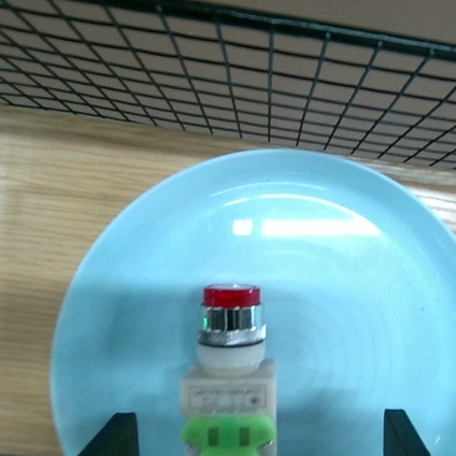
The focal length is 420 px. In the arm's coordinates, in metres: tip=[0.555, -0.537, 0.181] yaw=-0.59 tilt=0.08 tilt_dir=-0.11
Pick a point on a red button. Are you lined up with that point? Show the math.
Red button: pixel (229, 388)
Spot straight below the gripper: (263, 420)
Offset right in the picture ≈ -0.013 m
Offset up in the picture ≈ 0.014 m
Picture right, in the arm's axes = (cos(yaw), sin(yaw)) = (cos(-0.59), sin(-0.59)) = (0.831, -0.556)
Picture up, in the arm's axes = (-sin(yaw), cos(yaw)) = (0.556, 0.831)
Move = offset right * picture right + offset up * picture up = -0.013 * (0.831, -0.556) + 0.014 * (0.556, 0.831) = (-0.003, 0.019) m
Goal = tip + move = (0.555, -0.537) + (-0.003, 0.019) = (0.552, -0.518) m
Distance to move = sqrt((-0.003)^2 + 0.019^2) = 0.019 m
Lined up (within 0.02 m)? 0.019 < 0.02, so yes
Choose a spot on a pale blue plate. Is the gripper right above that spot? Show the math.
Pale blue plate: pixel (395, 313)
Spot straight below the gripper: (263, 420)
Offset right in the picture ≈ 0.062 m
Offset up in the picture ≈ 0.035 m
Picture right, in the arm's axes = (cos(yaw), sin(yaw)) = (cos(-0.59), sin(-0.59)) = (0.831, -0.556)
Picture up, in the arm's axes = (-sin(yaw), cos(yaw)) = (0.556, 0.831)
Move = offset right * picture right + offset up * picture up = 0.062 * (0.831, -0.556) + 0.035 * (0.556, 0.831) = (0.071, -0.005) m
Goal = tip + move = (0.555, -0.537) + (0.071, -0.005) = (0.626, -0.542) m
Distance to move = sqrt(0.071^2 + (-0.005)^2) = 0.071 m
Lined up (within 0.02 m)? 0.071 >= 0.02, so no
